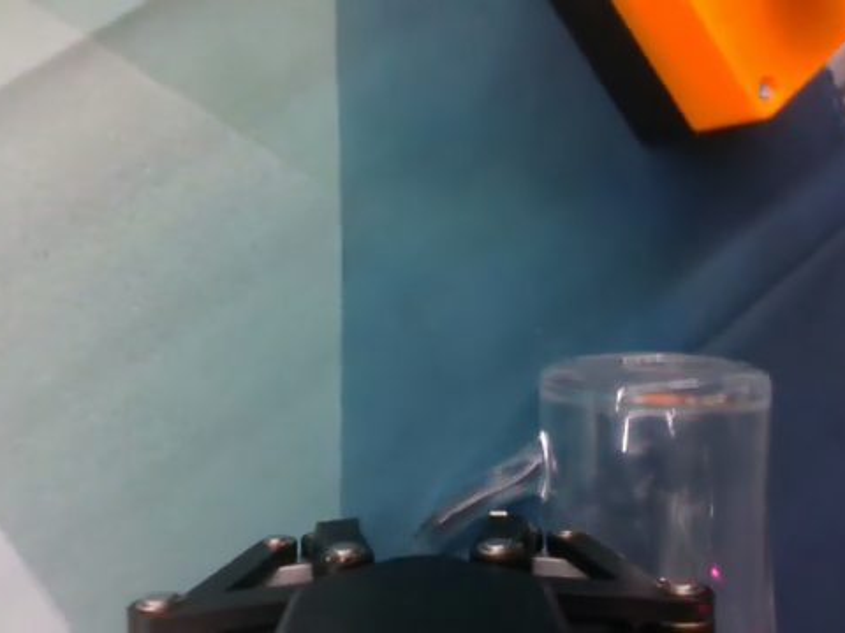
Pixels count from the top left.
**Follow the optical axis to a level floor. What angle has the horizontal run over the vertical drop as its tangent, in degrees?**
19°

